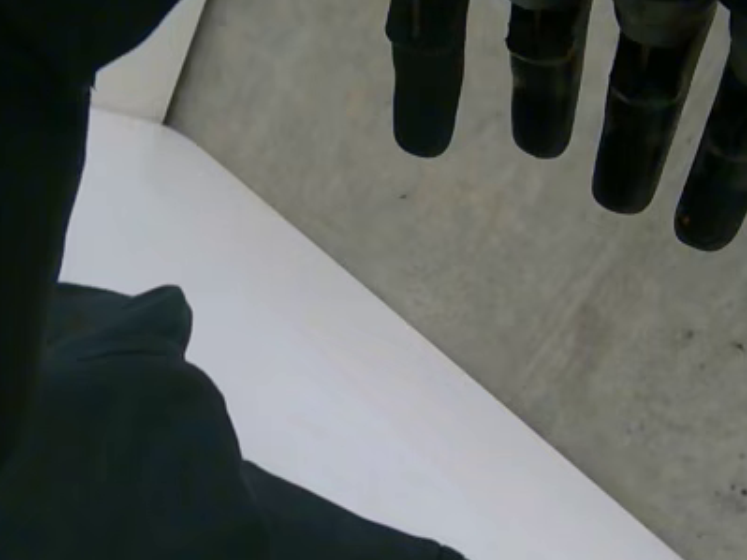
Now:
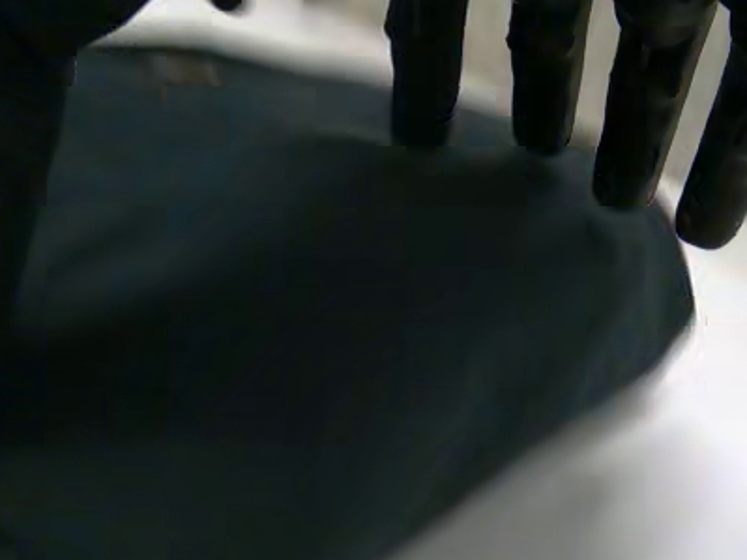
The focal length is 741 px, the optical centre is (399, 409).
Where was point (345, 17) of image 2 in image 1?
[199, 149]
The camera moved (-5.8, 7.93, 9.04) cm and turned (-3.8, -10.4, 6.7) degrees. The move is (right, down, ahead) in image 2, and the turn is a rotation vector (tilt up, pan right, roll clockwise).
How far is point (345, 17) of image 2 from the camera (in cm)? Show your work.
In image 1: (199, 149)
Lens distortion: small
Corrected for the turn = (199, 149) rotated by (3.8, 10.4, -6.7) degrees = (304, 120)
Shift in y = 120 - 17 = 103 px
Pixels from centre = 120 - 409 = -289 px
Depth = (focal length × move down - pixels from centre × move ahead) / shift = (741 × 7.93 - (-289) × 9.04) / 103 = (5876.13 - (-2612.56)) / 103 = 8488.69 / 103 = 82.4 cm
